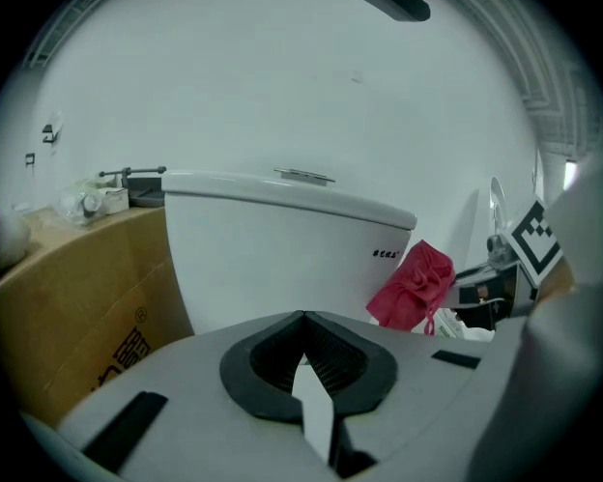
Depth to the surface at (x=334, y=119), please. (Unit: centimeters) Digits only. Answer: 29.3
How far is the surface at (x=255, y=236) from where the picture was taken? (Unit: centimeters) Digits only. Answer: 16.5
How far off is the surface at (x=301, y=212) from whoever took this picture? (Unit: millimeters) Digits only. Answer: 159
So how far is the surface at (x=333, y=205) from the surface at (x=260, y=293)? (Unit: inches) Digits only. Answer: 6.0
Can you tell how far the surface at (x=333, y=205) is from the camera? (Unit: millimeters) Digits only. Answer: 158
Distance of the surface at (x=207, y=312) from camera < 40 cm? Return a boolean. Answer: true
